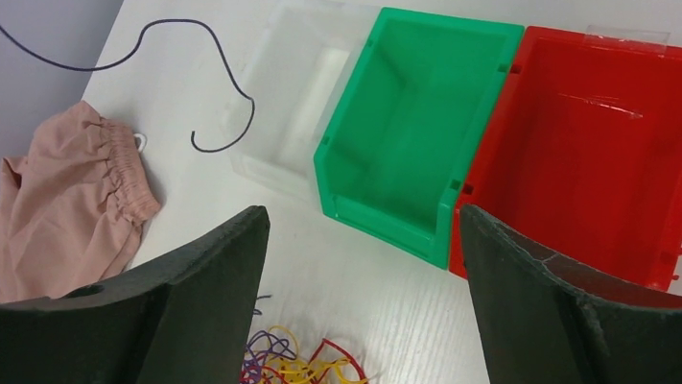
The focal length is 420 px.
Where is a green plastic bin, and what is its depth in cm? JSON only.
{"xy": [402, 135], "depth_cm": 39.0}
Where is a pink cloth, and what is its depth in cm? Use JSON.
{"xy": [58, 238], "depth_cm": 49.5}
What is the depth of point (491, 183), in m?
0.291
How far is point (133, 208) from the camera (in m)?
0.490
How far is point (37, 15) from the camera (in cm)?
62.7
